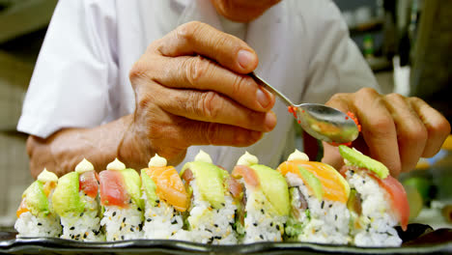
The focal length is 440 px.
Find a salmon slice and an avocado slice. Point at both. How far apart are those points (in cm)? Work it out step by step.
Salmon slice: pixel (323, 175), depth ~ 27.1 cm
Avocado slice: pixel (273, 188), depth ~ 26.6 cm
Offset in the image plane ~ 3.1 cm
Depth offset = 27.1 - 26.6 = 0.5 cm
Total distance = sqrt(offset in the image plane**2 + depth offset**2) = sqrt(3.1**2 + 0.5**2) = 3.1 cm
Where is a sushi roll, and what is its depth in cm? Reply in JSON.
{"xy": [374, 201], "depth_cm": 26.3}
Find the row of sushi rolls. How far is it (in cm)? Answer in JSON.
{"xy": [220, 203], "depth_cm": 27.1}
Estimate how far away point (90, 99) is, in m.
0.482
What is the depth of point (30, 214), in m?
0.299
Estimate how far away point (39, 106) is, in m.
0.466
